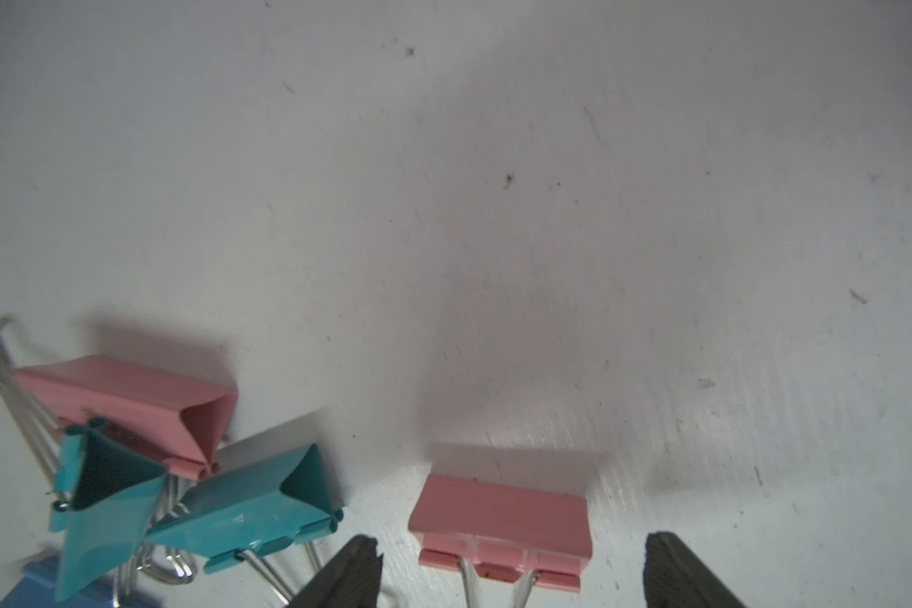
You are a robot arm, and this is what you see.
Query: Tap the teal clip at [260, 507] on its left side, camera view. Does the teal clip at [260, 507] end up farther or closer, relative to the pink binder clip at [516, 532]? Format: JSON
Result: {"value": "closer"}
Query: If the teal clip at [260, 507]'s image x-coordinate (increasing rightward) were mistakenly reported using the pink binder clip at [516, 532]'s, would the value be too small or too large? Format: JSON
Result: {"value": "too large"}
